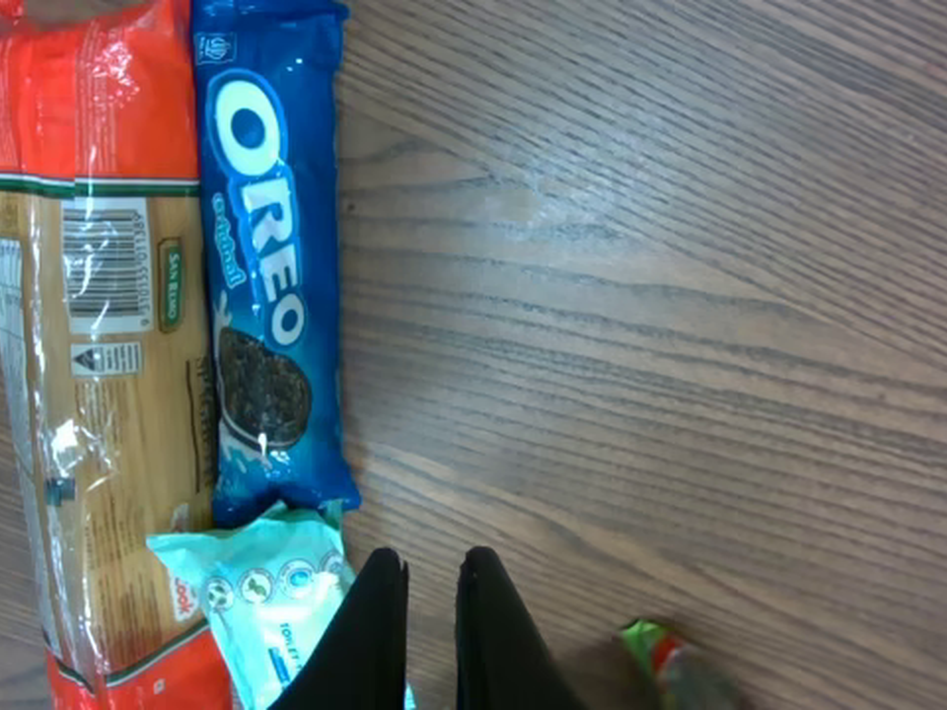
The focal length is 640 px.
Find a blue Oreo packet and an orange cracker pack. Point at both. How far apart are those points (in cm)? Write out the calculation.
Blue Oreo packet: pixel (267, 40), depth ≈ 20.1 cm
Orange cracker pack: pixel (77, 87), depth ≈ 19.2 cm
Gap in the image plane ≈ 5.8 cm
Depth gap = 20.1 - 19.2 = 0.9 cm
Straight-line distance = √(gap in the image plane² + depth gap²) = √(5.8² + 0.9²) = 5.9 cm
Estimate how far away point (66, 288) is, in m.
0.205
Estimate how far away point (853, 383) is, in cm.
27.1
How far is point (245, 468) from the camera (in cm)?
24.0
